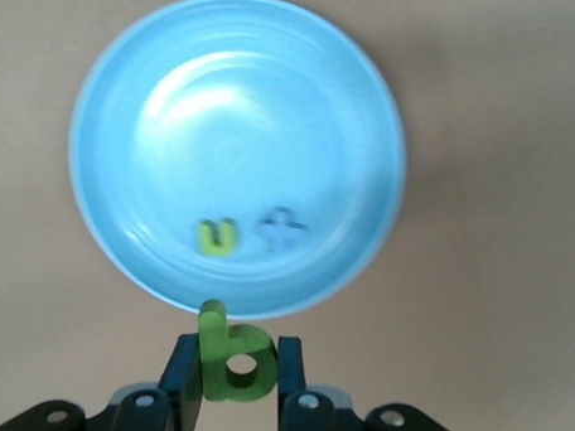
(1) Is the point at (27,310) located more distant from the camera compared to the point at (230,95)?
Solution: yes
(2) Checking: how far is the point at (14,218) from my camera right now, in centimeters? Digits only.
Solution: 33.2
(3) Distance of the point at (213,392) from the lens, in centimeters? Digits only.
Solution: 15.0
